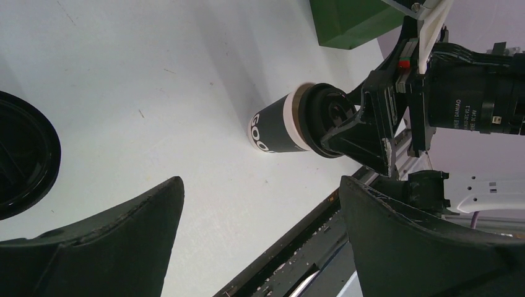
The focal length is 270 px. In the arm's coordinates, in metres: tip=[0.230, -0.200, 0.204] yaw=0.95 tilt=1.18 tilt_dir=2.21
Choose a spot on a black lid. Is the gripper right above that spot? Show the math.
Black lid: at (30, 143)
Spot straight below the gripper: (157, 192)
Gap right in the picture ≈ -0.112 m
Gap up in the picture ≈ 0.029 m
Picture right, in the arm's axes = (cos(yaw), sin(yaw)) = (cos(0.95), sin(0.95)) = (0.582, 0.813)
Picture up, in the arm's axes = (-sin(yaw), cos(yaw)) = (-0.813, 0.582)
Move = gap right * picture right + gap up * picture up = -0.112 * (0.582, 0.813) + 0.029 * (-0.813, 0.582) = (-0.089, -0.074) m
Target = tip + move = (0.230, -0.200) + (-0.089, -0.074) = (0.141, -0.274) m
Length of the move = sqrt((-0.089)^2 + (-0.074)^2) = 0.116 m
Lined up (within 0.02 m)? 0.116 >= 0.02, so no
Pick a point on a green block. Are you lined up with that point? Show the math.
Green block: at (352, 21)
Spot straight below the gripper: (157, 192)
Gap right in the picture ≈ 0.287 m
Gap up in the picture ≈ 0.301 m
Picture right, in the arm's axes = (cos(yaw), sin(yaw)) = (cos(0.95), sin(0.95)) = (0.582, 0.813)
Picture up, in the arm's axes = (-sin(yaw), cos(yaw)) = (-0.813, 0.582)
Move = gap right * picture right + gap up * picture up = 0.287 * (0.582, 0.813) + 0.301 * (-0.813, 0.582) = (-0.078, 0.409) m
Target = tip + move = (0.230, -0.200) + (-0.078, 0.409) = (0.152, 0.209) m
Length of the move = sqrt((-0.078)^2 + 0.409^2) = 0.416 m
Lined up (within 0.02 m)? 0.416 >= 0.02, so no
